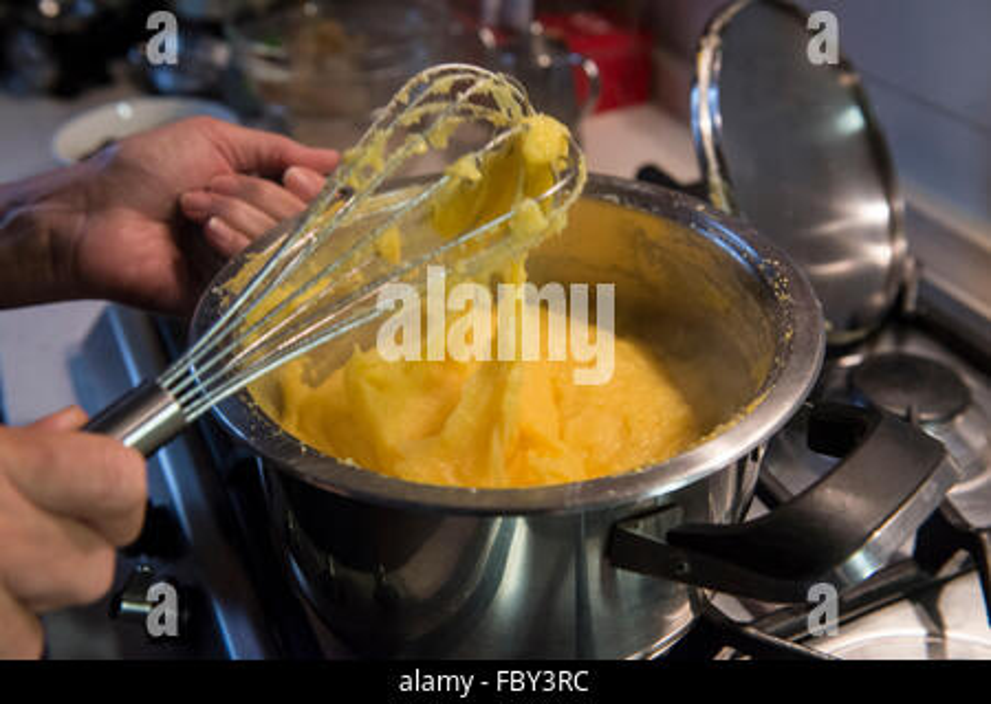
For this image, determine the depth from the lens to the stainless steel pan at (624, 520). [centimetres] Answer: 46 centimetres.
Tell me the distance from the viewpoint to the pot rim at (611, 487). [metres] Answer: 0.45 metres.
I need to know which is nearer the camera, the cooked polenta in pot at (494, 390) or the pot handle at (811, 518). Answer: The pot handle.
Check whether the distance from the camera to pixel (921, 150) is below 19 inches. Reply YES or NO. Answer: NO.
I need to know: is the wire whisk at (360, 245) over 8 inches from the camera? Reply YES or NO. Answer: YES.
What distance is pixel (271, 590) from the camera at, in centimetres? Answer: 56 centimetres.
